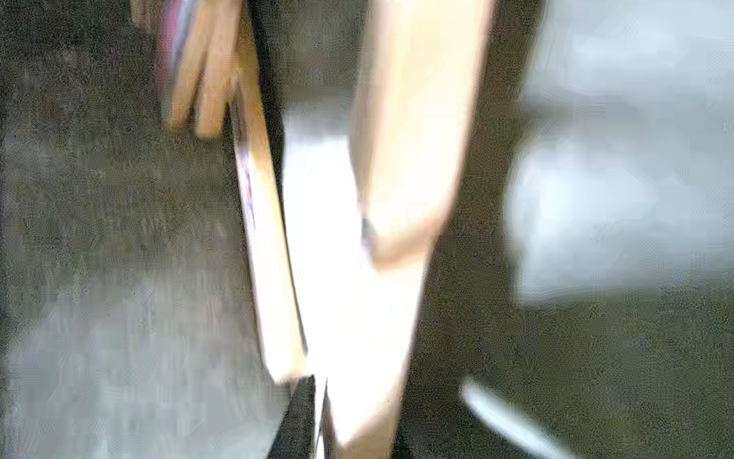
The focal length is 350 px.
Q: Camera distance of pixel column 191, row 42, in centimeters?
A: The camera is 12.4 cm from pixel column 191, row 42.
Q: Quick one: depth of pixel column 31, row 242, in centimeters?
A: It's roughly 12.5 cm from the lens.
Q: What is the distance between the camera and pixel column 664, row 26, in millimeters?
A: It's roughly 38 mm from the lens.
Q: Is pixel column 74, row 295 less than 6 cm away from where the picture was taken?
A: no
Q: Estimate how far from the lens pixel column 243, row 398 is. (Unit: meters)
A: It's roughly 0.150 m from the lens.
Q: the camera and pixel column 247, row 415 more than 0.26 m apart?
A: no
